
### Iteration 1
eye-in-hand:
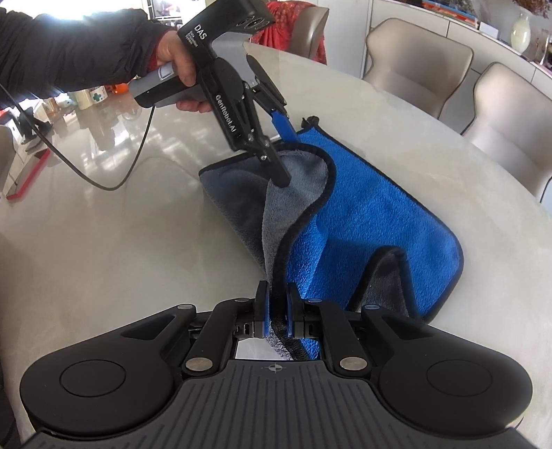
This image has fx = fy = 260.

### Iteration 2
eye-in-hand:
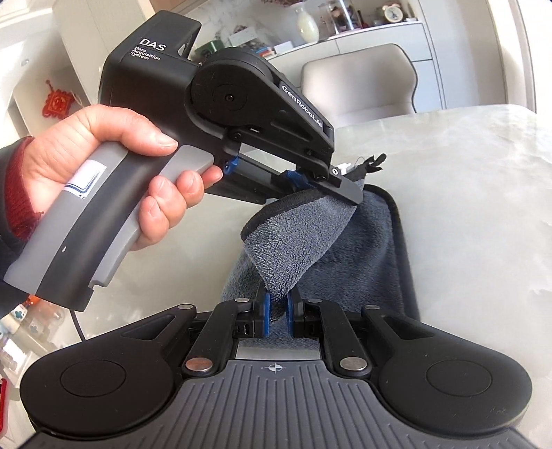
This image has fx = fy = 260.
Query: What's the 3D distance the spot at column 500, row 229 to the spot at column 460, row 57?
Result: approximately 46.4 inches
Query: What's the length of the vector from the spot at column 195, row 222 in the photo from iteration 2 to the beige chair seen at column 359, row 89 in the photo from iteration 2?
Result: approximately 34.2 inches
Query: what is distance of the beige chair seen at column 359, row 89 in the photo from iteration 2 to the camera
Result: approximately 35.0 inches
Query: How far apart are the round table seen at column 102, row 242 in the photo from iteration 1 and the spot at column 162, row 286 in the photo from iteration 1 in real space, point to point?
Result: approximately 4.3 inches
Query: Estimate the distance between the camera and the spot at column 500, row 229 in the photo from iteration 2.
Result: approximately 5.7 inches
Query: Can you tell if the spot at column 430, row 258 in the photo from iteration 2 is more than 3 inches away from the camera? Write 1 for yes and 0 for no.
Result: 1
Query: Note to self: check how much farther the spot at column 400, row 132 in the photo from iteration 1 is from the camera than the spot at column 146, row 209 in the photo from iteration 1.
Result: approximately 3.6 inches
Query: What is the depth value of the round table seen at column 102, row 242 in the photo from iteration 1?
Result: approximately 10.1 inches
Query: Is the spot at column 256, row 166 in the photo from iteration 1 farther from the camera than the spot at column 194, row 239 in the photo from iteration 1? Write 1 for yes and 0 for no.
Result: 1
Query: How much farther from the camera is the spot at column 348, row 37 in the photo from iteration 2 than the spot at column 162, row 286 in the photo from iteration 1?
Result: 27.0 inches
